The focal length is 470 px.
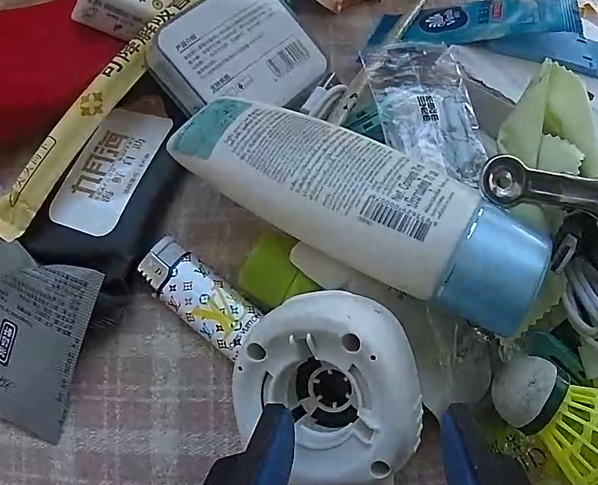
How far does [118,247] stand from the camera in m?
0.19

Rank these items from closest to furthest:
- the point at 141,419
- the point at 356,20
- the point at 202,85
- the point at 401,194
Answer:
the point at 401,194, the point at 141,419, the point at 202,85, the point at 356,20

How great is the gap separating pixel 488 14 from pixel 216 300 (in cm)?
19.8

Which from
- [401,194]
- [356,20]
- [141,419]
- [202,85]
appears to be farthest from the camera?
[356,20]

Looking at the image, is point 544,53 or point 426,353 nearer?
point 426,353

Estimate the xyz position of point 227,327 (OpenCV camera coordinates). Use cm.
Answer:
(-2.8, 3.2, 17.7)

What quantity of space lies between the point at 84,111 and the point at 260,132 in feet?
0.30

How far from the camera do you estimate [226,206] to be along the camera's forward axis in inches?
8.34

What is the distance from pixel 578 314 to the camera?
6.09 inches

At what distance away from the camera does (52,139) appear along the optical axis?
0.613ft

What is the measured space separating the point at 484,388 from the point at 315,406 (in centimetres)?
6.7

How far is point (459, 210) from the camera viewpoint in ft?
0.46

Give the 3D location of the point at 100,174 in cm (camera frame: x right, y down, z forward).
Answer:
(-9.3, -3.3, 20.5)

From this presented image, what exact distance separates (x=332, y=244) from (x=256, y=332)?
0.125 ft

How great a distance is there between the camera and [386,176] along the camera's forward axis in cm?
14.8

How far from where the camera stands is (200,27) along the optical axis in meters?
0.19

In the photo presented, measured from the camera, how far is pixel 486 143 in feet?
0.62

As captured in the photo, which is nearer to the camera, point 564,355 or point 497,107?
point 564,355

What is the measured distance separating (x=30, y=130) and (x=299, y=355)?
18.3 cm

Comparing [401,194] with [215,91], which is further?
[215,91]

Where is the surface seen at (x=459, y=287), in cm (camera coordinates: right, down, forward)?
(4.8, 1.3, 13.4)

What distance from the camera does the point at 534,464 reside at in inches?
5.66
